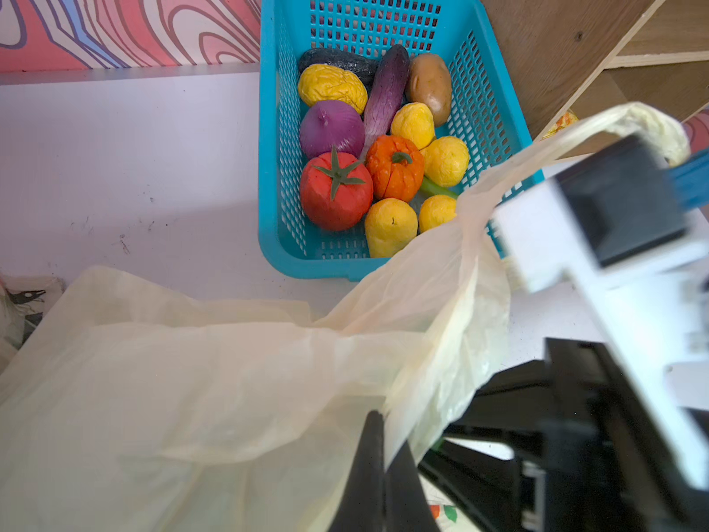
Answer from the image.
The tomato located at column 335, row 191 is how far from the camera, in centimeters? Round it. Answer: 29
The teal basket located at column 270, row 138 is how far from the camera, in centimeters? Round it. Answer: 25
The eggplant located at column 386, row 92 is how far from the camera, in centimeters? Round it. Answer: 37
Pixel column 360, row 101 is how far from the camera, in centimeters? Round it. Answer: 37
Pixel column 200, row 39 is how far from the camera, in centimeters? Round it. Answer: 40
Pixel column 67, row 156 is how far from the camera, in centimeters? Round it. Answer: 34
